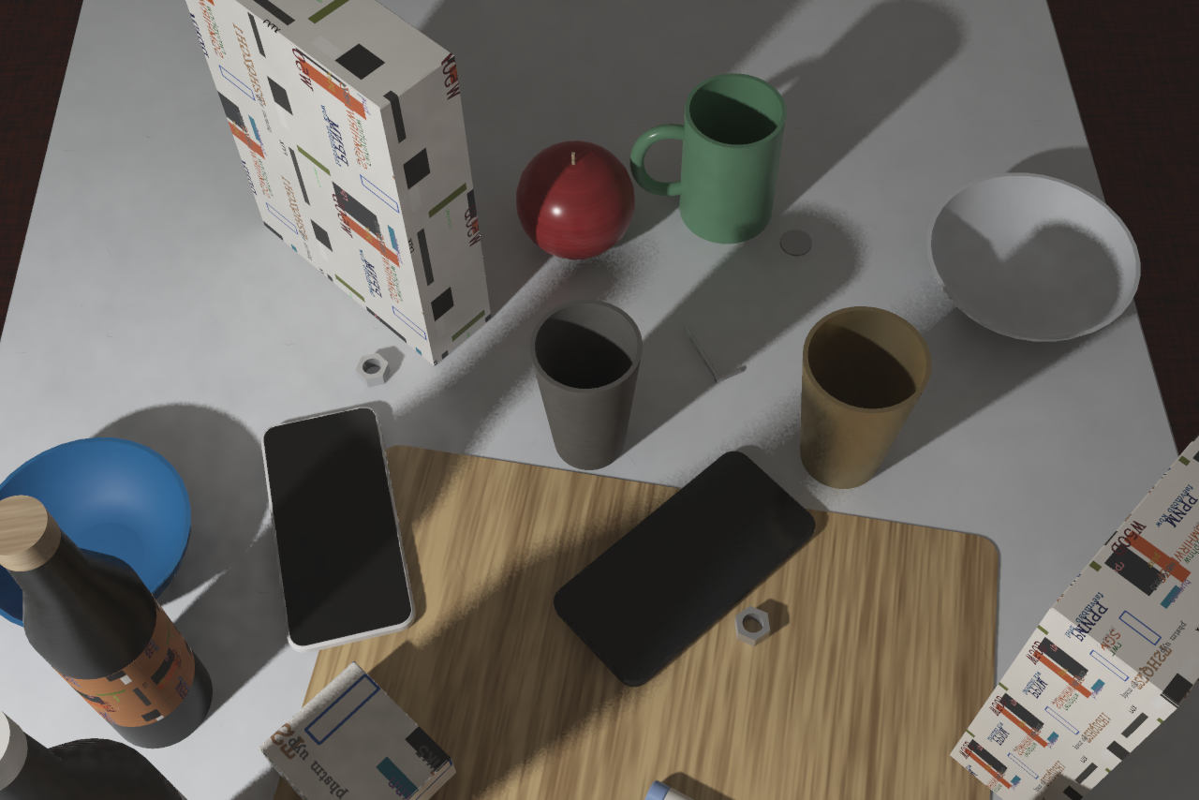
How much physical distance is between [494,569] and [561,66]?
1.424 ft

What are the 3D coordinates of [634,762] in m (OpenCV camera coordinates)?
(0.020, 0.208, 0.779)

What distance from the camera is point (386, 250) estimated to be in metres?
0.844

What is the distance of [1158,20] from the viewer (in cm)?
237.1

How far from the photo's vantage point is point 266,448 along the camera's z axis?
0.882 metres

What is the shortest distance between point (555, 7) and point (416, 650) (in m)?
0.559

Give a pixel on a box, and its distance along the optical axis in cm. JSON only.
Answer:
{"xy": [357, 747], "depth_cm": 75.7}

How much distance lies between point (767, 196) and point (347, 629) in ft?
1.348

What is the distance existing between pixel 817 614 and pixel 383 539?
271mm

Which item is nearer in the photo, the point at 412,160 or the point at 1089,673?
the point at 1089,673

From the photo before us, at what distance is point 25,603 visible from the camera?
25.78 inches

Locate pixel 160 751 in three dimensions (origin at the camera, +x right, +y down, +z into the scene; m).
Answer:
(-0.255, 0.204, 0.787)

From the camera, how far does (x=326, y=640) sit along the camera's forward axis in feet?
2.663

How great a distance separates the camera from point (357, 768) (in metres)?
0.750

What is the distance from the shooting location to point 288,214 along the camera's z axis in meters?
0.935

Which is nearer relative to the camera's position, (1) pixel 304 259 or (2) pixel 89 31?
(1) pixel 304 259

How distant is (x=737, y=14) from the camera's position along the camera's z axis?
3.608 ft

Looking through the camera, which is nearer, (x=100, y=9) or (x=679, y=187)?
(x=679, y=187)
